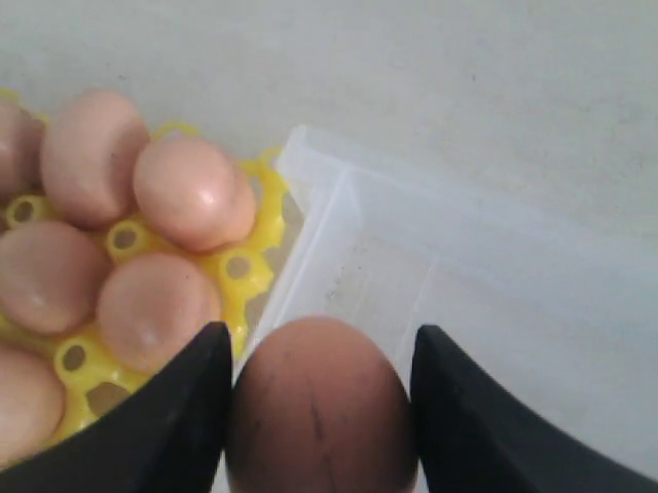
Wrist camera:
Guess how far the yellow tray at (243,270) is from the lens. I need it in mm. The depth is 189 mm.
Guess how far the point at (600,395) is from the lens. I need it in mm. The depth is 204 mm.
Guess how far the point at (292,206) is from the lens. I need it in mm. The depth is 220 mm.
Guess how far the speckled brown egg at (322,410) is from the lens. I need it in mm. The depth is 93 mm.
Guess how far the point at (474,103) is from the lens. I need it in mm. The depth is 253 mm.
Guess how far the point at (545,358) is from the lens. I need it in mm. The depth is 210 mm.
